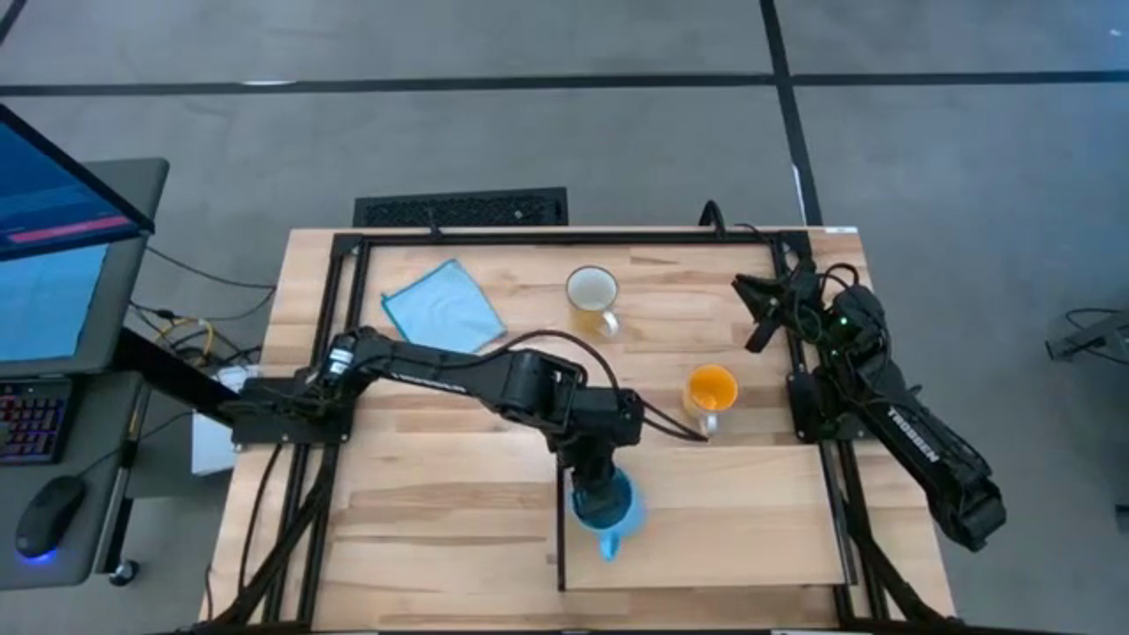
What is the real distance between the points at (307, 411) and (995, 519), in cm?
102.9
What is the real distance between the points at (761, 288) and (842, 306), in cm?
15.7
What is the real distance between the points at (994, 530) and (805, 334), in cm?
36.7
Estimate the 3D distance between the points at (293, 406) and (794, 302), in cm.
79.2
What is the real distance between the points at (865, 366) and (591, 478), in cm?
46.5
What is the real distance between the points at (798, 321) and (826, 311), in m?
0.046
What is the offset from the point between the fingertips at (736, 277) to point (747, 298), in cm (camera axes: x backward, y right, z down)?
1.6, 1.3, 3.7
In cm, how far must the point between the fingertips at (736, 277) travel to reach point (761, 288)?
4.5
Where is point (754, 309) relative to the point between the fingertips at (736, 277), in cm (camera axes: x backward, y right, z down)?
1.6, 2.5, 5.4
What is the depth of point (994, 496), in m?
0.800
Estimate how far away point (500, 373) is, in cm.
60.6
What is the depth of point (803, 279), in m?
0.861
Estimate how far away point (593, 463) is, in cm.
70.9
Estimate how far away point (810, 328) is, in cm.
89.3
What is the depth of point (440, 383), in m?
0.621
